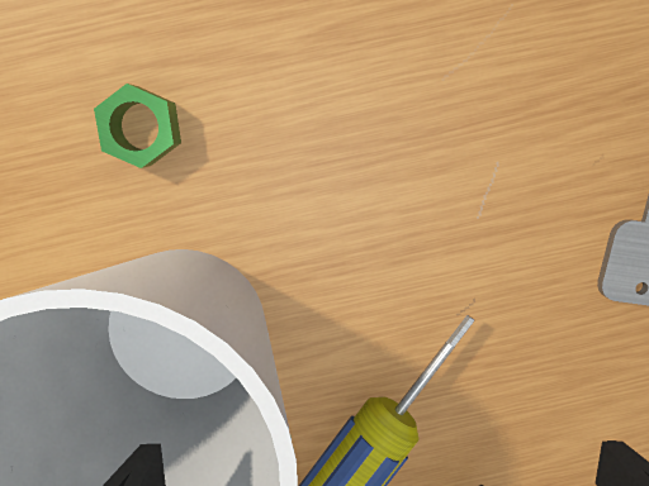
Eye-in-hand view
- What's the left/right, up/down, in/out move that gets the jaws onto the nut at 114,132, in inches? Digits only. Count right and up and forward as positive.
= -2.7, 2.3, 2.4
- What's the left/right, up/down, in/out move that gets the jaws onto the point at 164,14, in inches? Digits only. Use signs: + is right and up and forward.
= -2.2, 3.5, 2.8
- What's the left/right, up/down, in/out move that gets the jaws onto the point at 304,165, in inches? Digits only. Count right and up and forward as positive.
= -0.7, 1.9, 2.7
- Looking at the image, is the cup at 142,377 situated on the gripper's left or right?
= left
